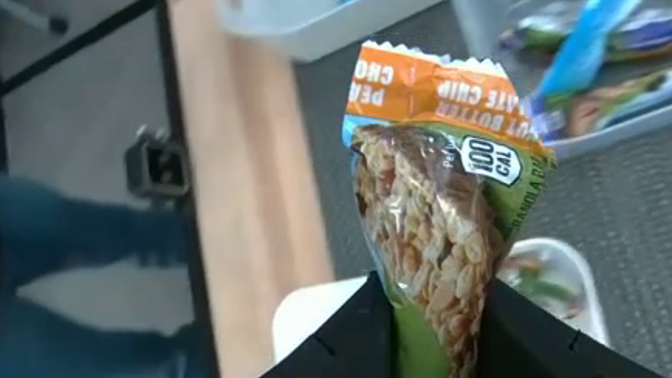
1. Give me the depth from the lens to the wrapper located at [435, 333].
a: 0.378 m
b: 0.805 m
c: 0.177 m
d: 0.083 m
d
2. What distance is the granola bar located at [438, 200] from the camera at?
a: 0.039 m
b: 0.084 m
b
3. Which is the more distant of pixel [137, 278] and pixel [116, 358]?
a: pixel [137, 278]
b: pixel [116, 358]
a
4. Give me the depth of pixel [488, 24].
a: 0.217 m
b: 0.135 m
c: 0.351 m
c
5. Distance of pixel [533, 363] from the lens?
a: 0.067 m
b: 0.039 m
a
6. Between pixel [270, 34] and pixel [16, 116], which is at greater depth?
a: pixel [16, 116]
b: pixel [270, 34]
a
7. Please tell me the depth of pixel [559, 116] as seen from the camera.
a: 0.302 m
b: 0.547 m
a
